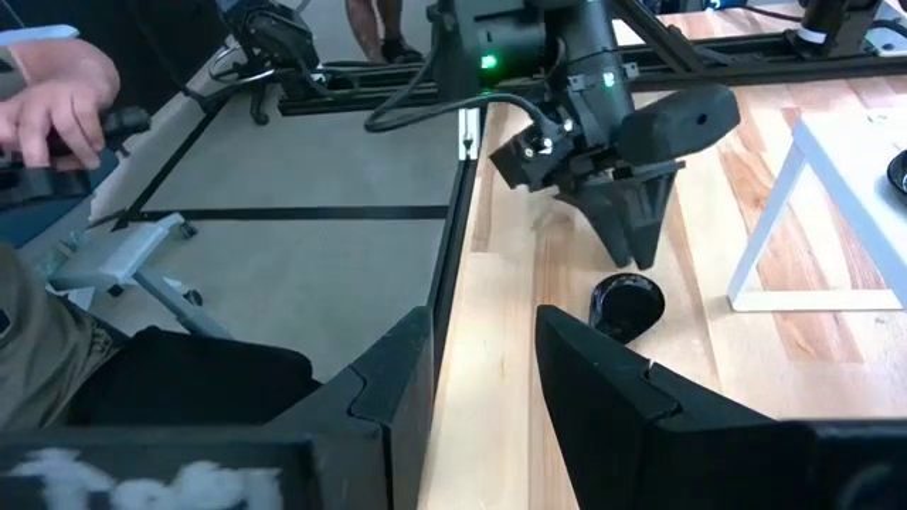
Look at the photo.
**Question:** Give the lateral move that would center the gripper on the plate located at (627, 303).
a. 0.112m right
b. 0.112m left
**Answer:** a.

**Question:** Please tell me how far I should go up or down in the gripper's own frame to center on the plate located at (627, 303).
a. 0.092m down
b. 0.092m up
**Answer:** a.

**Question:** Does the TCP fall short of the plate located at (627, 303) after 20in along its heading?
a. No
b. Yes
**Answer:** a.

